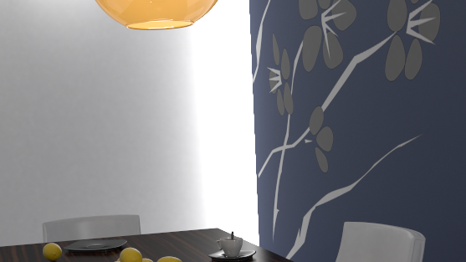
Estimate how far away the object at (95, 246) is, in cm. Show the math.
Edges: (67, 245), (125, 243)
True size ≈ 23.9 cm
Size in pixels = sqrt((125 - 67)^2 + (245 - 243)^2) = 58 px
Focal length ≈ 740 px
Depth = focal length * true size / size in pixels = 740 * 23.9 / 58 = 304.9 cm
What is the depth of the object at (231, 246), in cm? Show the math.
Edges: (217, 240), (243, 240)
True size ≈ 9.4 cm
Size in pixels = 243 - 217 = 26 px
Depth = focal length * true size / size in pixels = 740 * 9.4 / 26 = 267.5 cm
